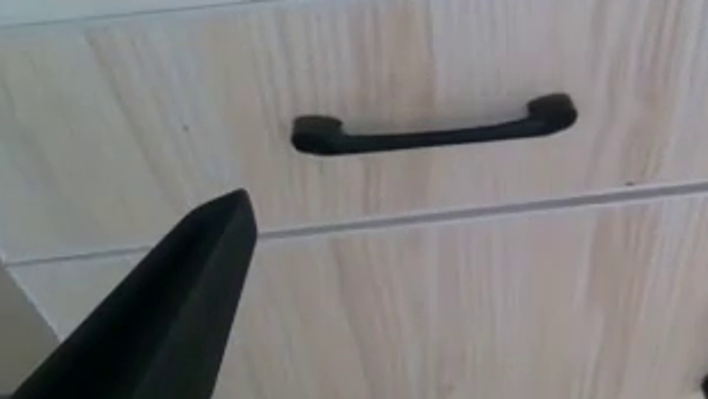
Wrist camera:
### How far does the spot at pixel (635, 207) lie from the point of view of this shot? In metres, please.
0.409

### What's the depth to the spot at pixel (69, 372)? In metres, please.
0.085

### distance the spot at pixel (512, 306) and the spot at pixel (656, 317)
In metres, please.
0.112

